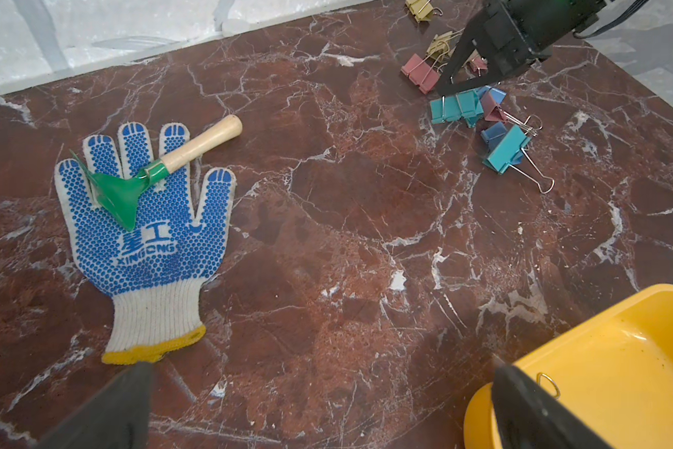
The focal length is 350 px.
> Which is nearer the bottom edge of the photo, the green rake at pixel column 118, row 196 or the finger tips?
the finger tips
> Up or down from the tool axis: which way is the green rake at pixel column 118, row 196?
down
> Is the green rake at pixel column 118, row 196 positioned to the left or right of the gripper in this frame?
left
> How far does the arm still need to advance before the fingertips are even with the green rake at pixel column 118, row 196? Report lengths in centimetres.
21.7
